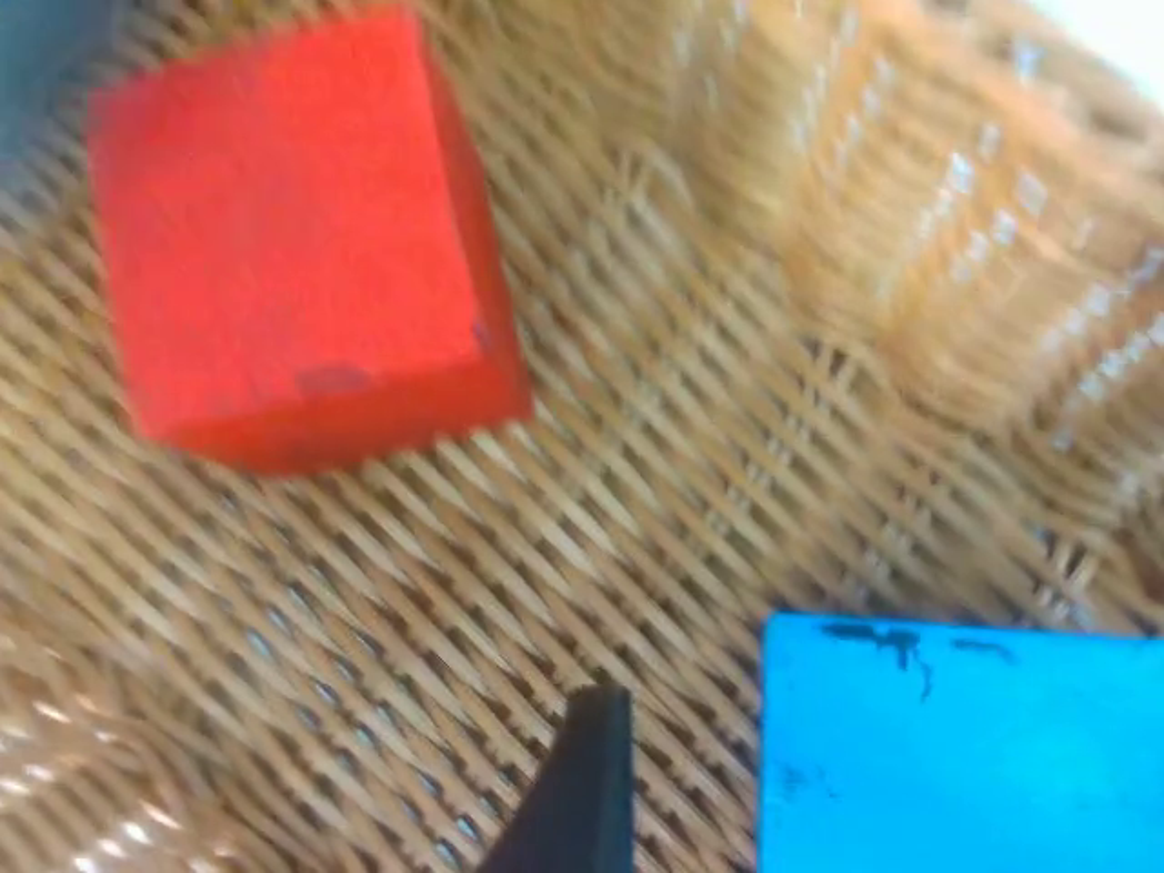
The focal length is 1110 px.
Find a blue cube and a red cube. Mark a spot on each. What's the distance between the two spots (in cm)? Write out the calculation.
Blue cube: at (946, 746), depth ~ 13.3 cm
Red cube: at (293, 235), depth ~ 14.9 cm
Offset in the image plane ~ 10.3 cm
Depth offset = 14.9 - 13.3 = 1.6 cm
Total distance = sqrt(offset in the image plane**2 + depth offset**2) = sqrt(10.3**2 + 1.6**2) = 10.4 cm
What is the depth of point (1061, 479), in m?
0.181
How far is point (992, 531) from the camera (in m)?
0.183
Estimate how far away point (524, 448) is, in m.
0.195
